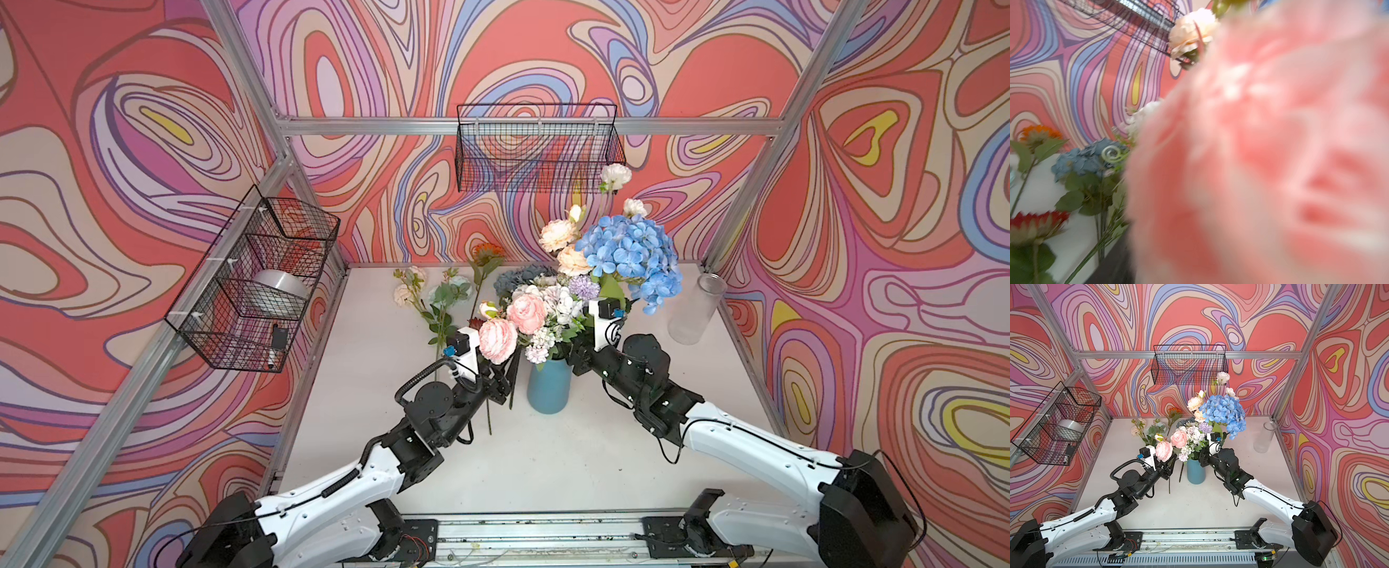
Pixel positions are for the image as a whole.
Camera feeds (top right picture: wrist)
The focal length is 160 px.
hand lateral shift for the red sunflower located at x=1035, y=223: Left by 229mm
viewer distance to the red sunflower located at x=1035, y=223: 257mm
